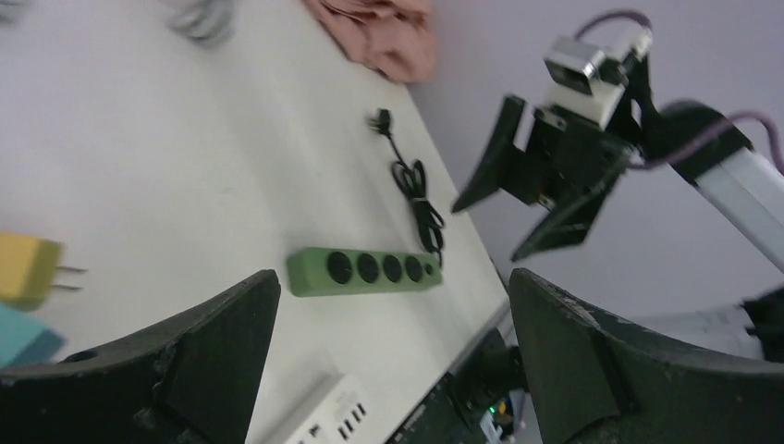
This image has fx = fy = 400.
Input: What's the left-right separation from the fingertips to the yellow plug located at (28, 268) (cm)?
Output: Left by 21.7 centimetres
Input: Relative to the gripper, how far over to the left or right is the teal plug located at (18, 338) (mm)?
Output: Left by 201 millimetres
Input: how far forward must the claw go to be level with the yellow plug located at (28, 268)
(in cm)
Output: 5.0 centimetres
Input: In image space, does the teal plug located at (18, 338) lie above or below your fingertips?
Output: Below
